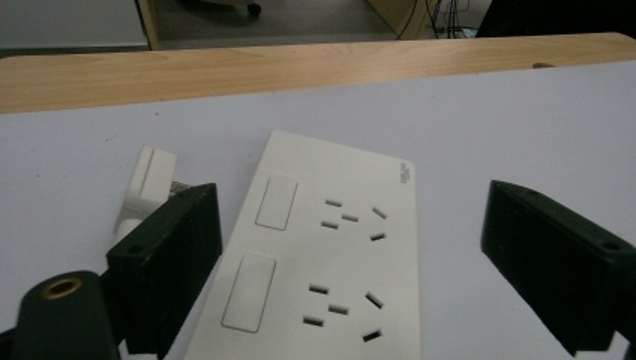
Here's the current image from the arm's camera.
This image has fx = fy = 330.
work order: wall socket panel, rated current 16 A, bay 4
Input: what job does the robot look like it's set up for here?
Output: probably plugging something in
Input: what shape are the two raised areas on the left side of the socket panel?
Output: they're rectangles with slightly rounded corners.
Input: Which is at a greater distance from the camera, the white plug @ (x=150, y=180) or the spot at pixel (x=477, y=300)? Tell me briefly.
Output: It's the spot at pixel (x=477, y=300).
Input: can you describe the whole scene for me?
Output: a gripper with black fingers is reaching over a pale tabletop that has a light wood edge. some white electrical items are lying on the table. past the edge you can see a grey floor and some dark cables.
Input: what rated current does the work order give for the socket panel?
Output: 16 A
